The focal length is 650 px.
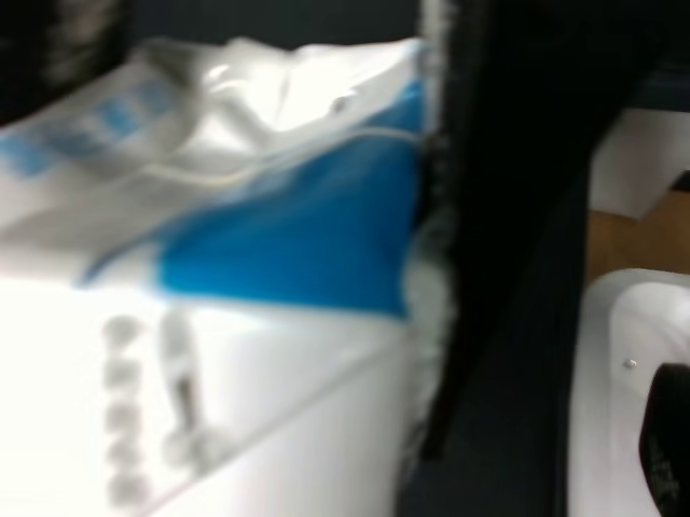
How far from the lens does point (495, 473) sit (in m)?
0.34

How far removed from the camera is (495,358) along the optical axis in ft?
1.20

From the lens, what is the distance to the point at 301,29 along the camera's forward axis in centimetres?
45.7

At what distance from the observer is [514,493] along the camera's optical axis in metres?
0.34

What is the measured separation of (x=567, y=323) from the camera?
372mm

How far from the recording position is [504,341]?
368mm

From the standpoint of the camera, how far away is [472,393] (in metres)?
0.36

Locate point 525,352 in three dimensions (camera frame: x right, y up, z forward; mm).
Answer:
(101, -54, 366)

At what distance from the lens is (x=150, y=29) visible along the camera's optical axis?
45.4cm

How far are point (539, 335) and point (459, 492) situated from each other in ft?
0.32

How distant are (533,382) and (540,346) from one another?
0.83 inches

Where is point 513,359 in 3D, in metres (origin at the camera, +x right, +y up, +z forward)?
(0.094, -0.058, 0.365)

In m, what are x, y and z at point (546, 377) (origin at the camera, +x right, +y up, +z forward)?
(0.111, -0.067, 0.362)

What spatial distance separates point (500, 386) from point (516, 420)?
2.0 centimetres

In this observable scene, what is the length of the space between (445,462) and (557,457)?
0.06m

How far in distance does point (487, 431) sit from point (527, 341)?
0.06 m

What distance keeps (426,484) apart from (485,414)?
0.161 feet

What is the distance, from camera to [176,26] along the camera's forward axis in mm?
455
